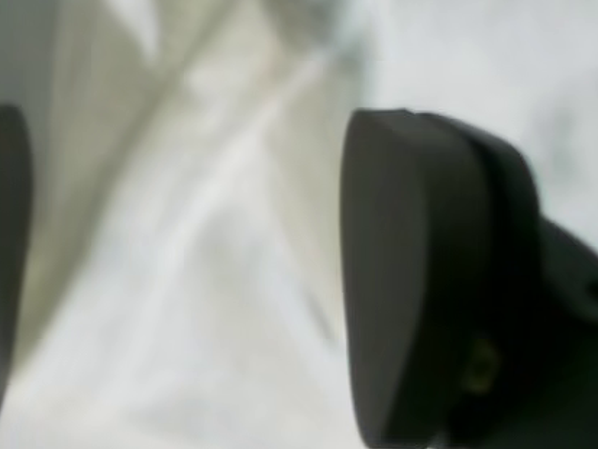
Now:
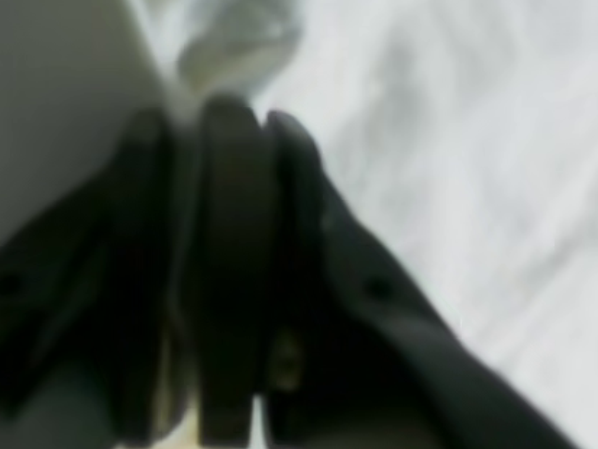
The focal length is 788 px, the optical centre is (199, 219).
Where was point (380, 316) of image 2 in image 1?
on the gripper
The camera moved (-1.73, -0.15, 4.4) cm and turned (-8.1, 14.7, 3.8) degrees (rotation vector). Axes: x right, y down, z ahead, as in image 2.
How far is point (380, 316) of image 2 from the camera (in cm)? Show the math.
In image 1: it moves with the camera, so can't triangulate
Estimated depth: about 8.0 cm
